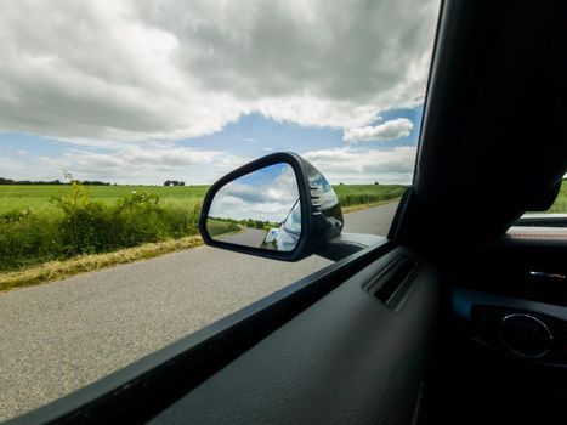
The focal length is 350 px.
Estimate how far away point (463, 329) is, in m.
0.490
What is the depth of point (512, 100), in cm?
36.1
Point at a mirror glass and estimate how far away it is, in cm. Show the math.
Location: (259, 210)
Endpoints: (207, 228), (299, 197)
Apparent span = sqrt((299 - 207)**2 + (228 - 197)**2) = 97 px
Real span ~ 15.2 cm
Depth = focal length * real span / apparent span = 350 * 15.2 / 97 = 54.8 cm
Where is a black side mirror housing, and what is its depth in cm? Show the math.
Location: (272, 227)
Endpoints: (204, 200), (381, 239)
Apparent span = sqrt((381 - 204)**2 + (239 - 200)**2) = 181 px
Real span ~ 26.2 cm
Depth = focal length * real span / apparent span = 350 * 26.2 / 181 = 50.7 cm
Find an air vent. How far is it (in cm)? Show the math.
Location: (393, 282)
Endpoints: (379, 299), (412, 260)
Apparent span = sqrt((412 - 379)**2 + (299 - 260)**2) = 51 px
Real span ~ 6.6 cm
Depth = focal length * real span / apparent span = 350 * 6.6 / 51 = 45.3 cm
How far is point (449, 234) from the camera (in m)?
0.583
